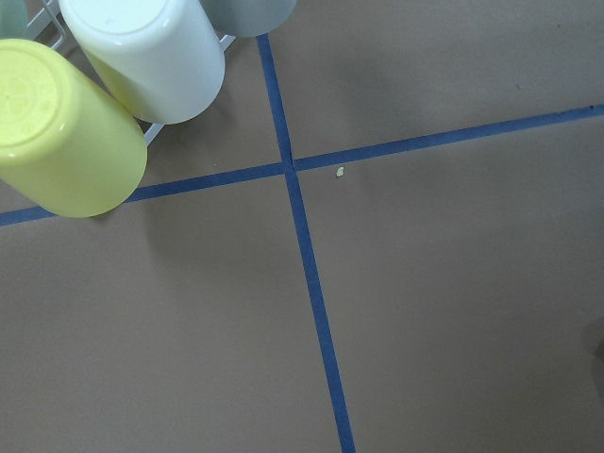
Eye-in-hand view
When pixel x=387, y=47 and pixel x=123, y=28 are compared by camera distance, the farther is pixel x=387, y=47.
Pixel x=287, y=166 sits fourteen inches from the camera.
Relative to the camera, pixel x=239, y=228 sits at a depth of thirteen inches.
